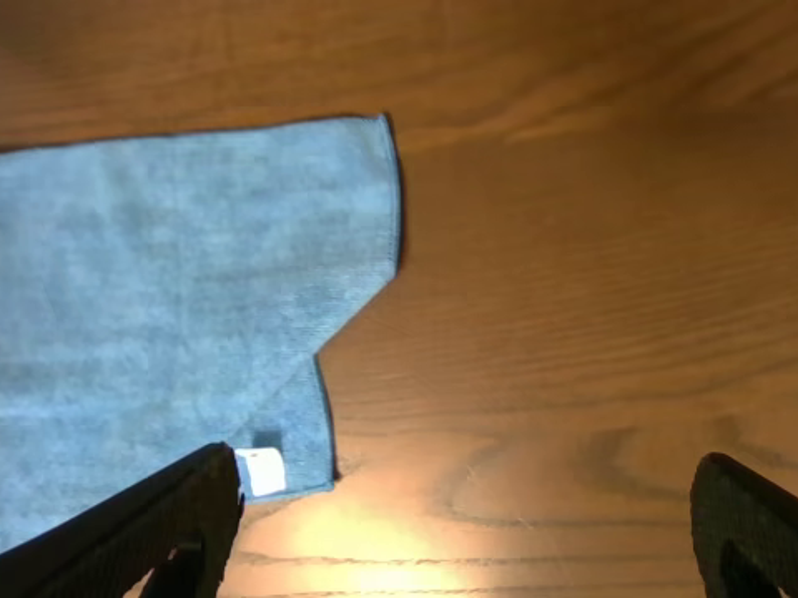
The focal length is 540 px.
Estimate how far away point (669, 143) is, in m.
0.318
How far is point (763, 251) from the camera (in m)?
0.312
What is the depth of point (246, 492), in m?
0.337
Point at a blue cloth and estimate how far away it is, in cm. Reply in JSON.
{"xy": [177, 256], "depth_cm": 34.3}
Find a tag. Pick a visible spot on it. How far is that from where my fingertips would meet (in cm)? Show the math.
Where the fingertips would meet: pixel (461, 494), depth ≈ 9.5 cm
Tag: pixel (265, 465), depth ≈ 33.6 cm
Forward = object depth − fingertip depth = 33.6 − 9.5 = 24.1 cm
Right of the fingertips ≈ -12.3 cm
Down from the fingertips ≈ 7.1 cm
Straight-line distance = √(forward² + right² + down²) = √(24.1² + (-12.3)² + 7.1²) = 28.0 cm
